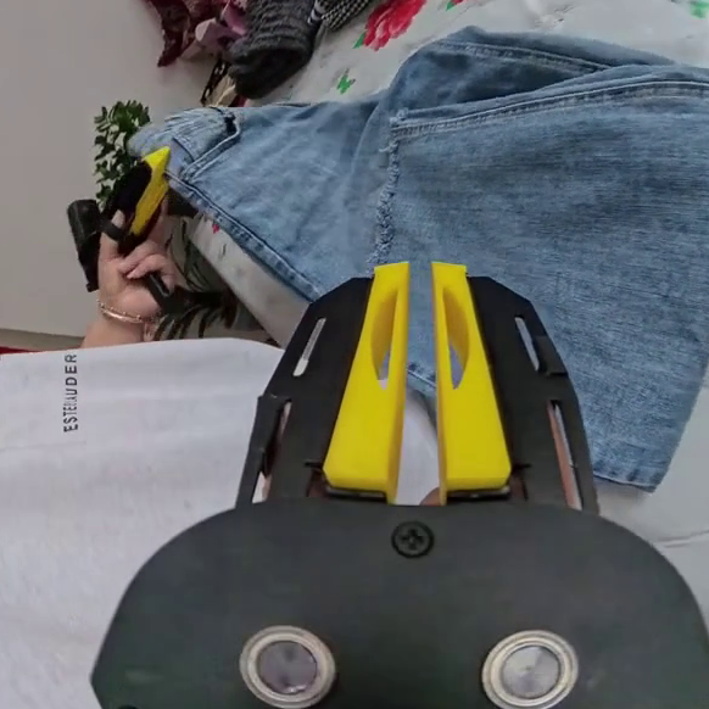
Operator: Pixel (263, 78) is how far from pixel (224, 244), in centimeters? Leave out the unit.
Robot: 44
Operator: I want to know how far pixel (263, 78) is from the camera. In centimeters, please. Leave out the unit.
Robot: 66
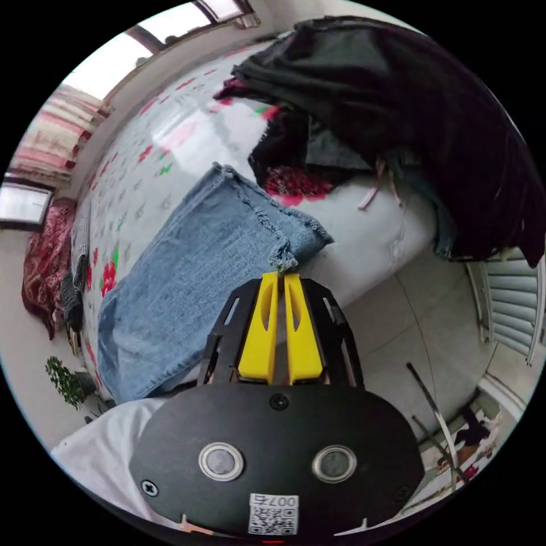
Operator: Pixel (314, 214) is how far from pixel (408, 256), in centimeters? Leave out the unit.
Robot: 18
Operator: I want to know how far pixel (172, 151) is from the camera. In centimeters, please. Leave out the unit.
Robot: 33
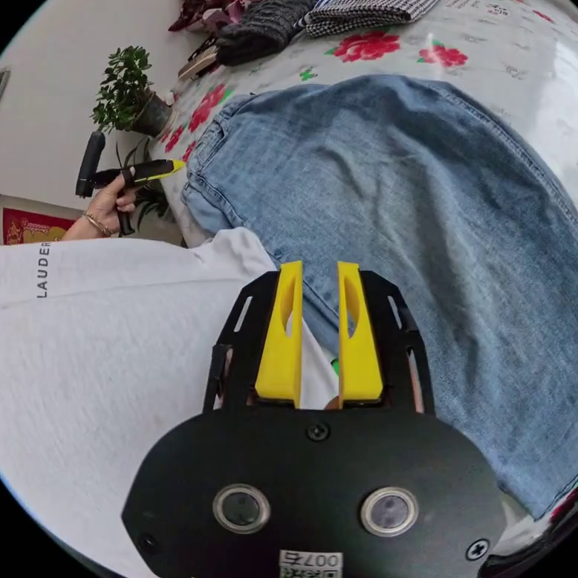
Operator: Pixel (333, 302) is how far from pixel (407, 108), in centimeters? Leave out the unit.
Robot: 25
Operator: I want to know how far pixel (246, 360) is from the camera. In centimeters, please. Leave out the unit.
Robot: 7
